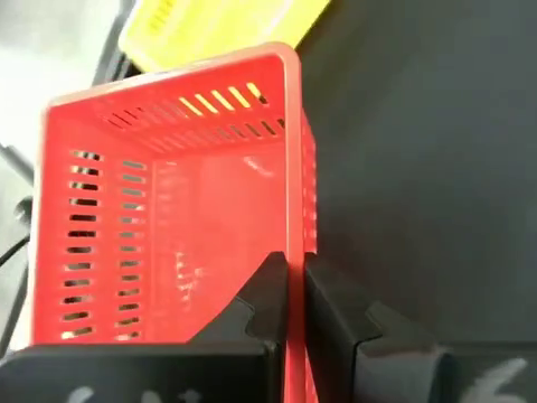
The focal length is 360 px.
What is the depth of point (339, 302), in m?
0.072
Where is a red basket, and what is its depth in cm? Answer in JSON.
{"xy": [176, 186], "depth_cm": 18.9}
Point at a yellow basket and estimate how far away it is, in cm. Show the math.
Location: (179, 31)
Edge pixels: (121, 35), (302, 35)
Size in the image = 302 − 121 = 181 px
Actual size ≈ 15.5 cm
Distance from the camera = focal length × actual size ÷ size in the image = 360 × 15.5 ÷ 181 = 30.8 cm
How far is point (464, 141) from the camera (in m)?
0.238
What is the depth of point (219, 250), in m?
0.175
